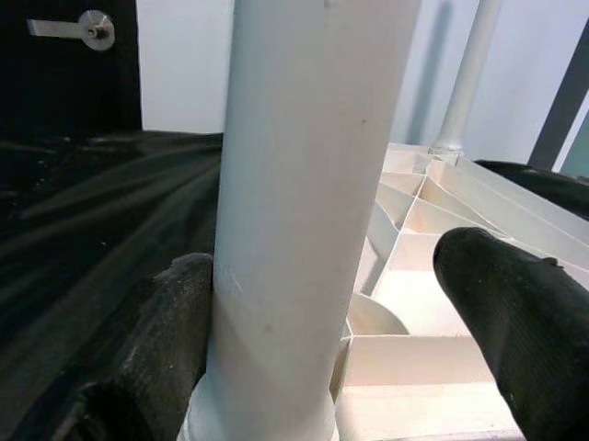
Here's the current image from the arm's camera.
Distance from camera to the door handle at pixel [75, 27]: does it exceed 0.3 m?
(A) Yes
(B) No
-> A
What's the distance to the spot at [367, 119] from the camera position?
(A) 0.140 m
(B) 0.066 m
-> B
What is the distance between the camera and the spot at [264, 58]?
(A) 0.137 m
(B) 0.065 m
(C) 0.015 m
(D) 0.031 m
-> B
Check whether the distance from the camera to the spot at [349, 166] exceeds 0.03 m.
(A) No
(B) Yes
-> B
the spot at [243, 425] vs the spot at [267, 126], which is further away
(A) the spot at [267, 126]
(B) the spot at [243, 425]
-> B
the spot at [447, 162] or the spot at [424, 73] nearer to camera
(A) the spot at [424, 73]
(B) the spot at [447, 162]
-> B
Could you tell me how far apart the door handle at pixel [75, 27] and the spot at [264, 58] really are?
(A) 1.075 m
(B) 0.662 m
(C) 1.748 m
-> B
